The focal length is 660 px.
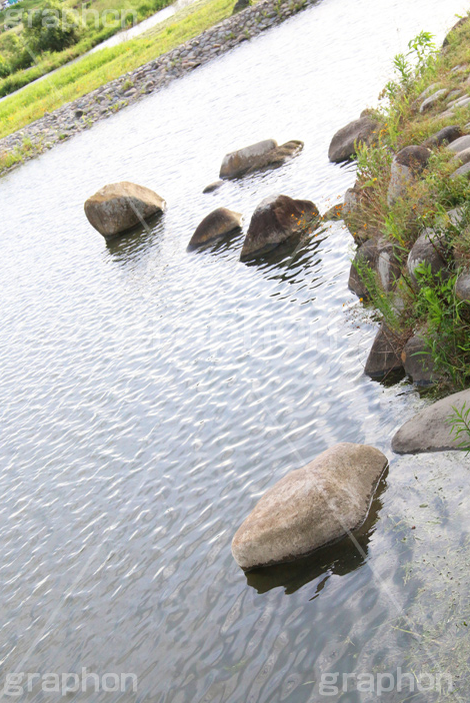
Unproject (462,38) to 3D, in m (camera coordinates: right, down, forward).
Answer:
(4.97, -6.85, 14.43)

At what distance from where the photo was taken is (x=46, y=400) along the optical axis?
43.6 feet

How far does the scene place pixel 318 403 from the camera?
9.11 meters

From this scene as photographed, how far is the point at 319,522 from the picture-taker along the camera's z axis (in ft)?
22.5

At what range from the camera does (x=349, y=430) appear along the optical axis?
27.2ft

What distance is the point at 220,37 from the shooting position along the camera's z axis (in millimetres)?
42776

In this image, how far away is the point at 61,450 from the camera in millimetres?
11379

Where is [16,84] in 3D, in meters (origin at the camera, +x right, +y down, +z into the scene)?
(-22.93, -28.06, 68.97)

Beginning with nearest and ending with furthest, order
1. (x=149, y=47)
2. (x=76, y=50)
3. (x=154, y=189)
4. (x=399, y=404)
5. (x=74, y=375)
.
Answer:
(x=399, y=404) → (x=74, y=375) → (x=154, y=189) → (x=149, y=47) → (x=76, y=50)

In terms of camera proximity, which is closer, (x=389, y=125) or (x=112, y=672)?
(x=112, y=672)

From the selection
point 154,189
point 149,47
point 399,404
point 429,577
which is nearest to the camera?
point 429,577

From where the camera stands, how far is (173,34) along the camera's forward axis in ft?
163

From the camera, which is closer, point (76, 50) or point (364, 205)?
point (364, 205)

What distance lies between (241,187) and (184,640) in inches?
573

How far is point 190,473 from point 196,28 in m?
46.5

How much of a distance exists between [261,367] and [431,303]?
3.47 meters

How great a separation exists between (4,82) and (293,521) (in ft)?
246

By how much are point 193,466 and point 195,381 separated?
223 centimetres

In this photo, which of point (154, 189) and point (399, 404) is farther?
point (154, 189)

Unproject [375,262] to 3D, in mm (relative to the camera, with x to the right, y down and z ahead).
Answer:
(2194, -1397, 10312)

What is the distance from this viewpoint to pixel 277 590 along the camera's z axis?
6699 mm

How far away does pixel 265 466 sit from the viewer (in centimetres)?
855

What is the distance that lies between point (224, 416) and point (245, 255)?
5.73 metres
